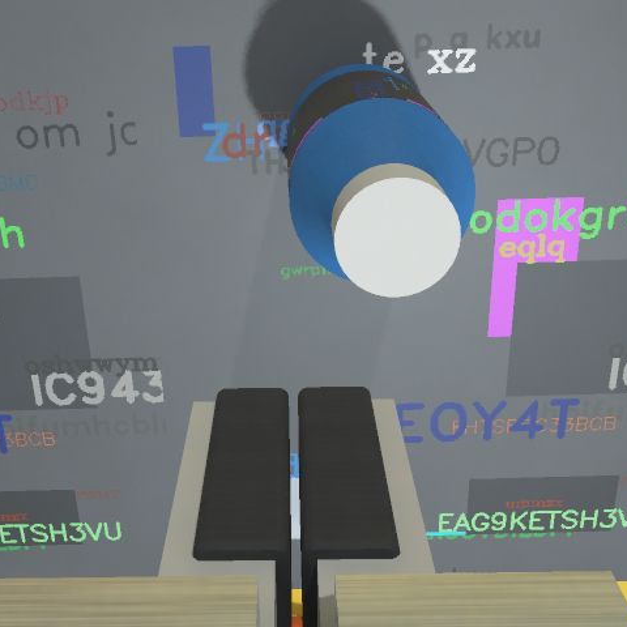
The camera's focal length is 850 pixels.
fingertips → the bottle - 114 millimeters
fingertips → the spot at pixel (52, 131) - 233 millimeters
fingertips → the spot at pixel (4, 213) - 244 millimeters
